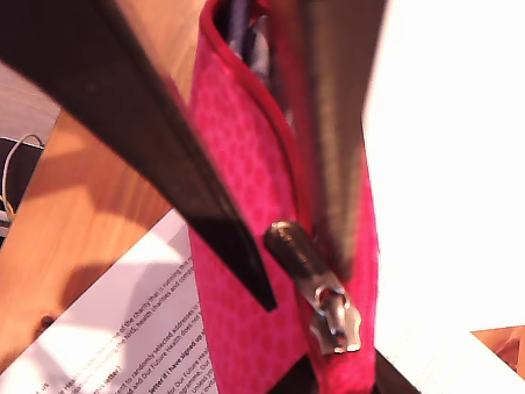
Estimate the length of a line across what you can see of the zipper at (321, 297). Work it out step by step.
Real size ≈ 3.1 cm
Edges: (281, 221), (350, 351)
Size in the image = √((350 - 281)² + (351 - 221)²) = 147 px
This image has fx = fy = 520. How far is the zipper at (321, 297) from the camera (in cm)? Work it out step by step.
Distance = focal length · real size / size in the image = 520 · 3.1 / 147 = 11.0 cm
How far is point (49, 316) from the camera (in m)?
0.275
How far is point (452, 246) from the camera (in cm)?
36.3
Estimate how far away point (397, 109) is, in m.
0.376
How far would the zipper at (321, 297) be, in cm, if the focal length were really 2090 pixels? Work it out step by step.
Distance = focal length · real size / size in the image = 2090 · 3.1 / 147 = 44.1 cm
